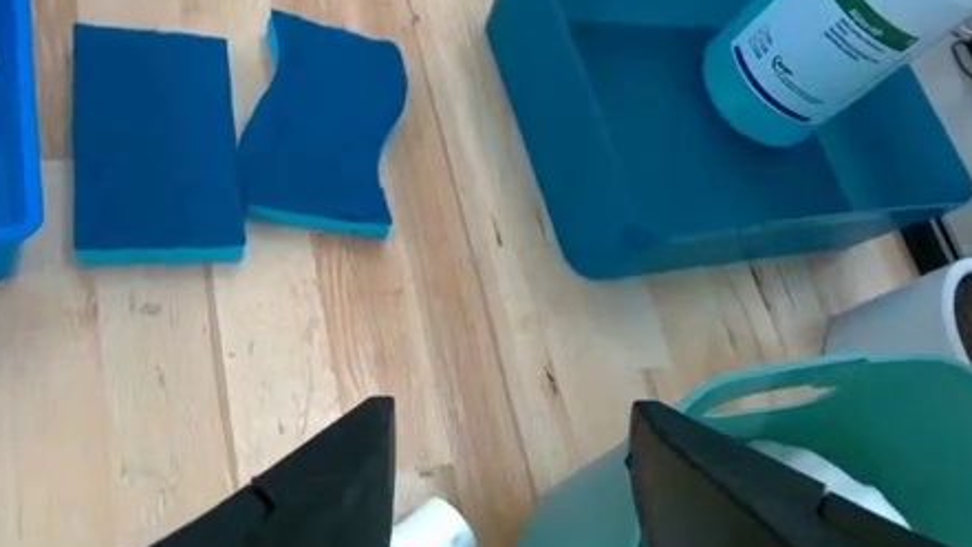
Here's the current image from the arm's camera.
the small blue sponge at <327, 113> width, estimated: 0.061 m
